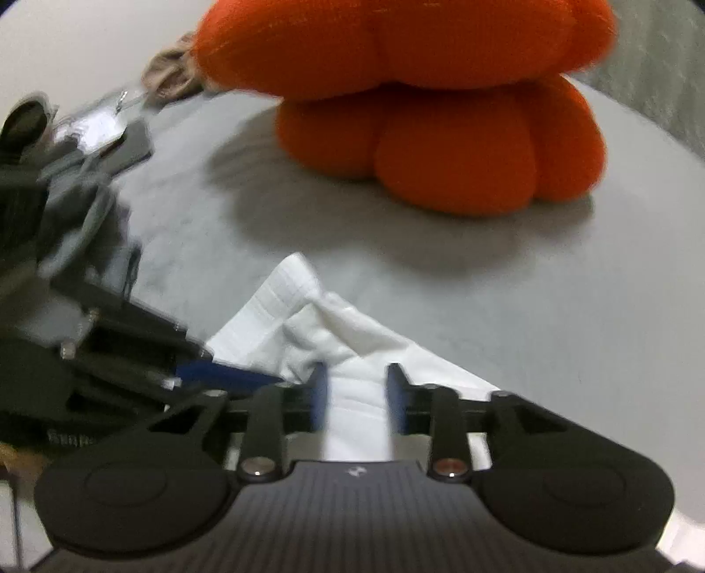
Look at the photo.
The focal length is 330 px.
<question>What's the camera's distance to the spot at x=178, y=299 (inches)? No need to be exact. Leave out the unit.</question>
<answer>8</answer>
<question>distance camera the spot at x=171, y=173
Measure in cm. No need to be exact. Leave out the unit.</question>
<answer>33</answer>
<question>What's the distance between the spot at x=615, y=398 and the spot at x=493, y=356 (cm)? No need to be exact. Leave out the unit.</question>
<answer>9</answer>
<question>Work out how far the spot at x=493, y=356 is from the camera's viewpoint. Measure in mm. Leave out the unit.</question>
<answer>177</answer>
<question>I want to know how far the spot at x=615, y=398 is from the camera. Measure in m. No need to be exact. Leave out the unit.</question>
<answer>0.15</answer>
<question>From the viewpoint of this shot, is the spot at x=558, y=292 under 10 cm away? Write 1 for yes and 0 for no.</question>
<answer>0</answer>
